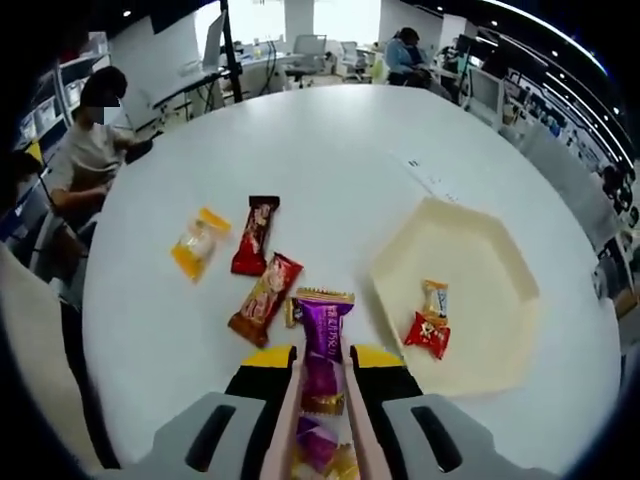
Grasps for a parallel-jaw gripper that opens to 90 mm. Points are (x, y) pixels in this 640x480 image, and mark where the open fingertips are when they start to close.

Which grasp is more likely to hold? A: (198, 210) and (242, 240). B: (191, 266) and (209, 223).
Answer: A

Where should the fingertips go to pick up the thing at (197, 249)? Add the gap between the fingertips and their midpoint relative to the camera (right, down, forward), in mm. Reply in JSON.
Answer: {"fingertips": [[198, 212], [220, 255]], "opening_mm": 81, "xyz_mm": [-132, -17, 216]}

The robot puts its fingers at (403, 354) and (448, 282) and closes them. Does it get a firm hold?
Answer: Yes

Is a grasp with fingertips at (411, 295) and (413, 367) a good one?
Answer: Yes

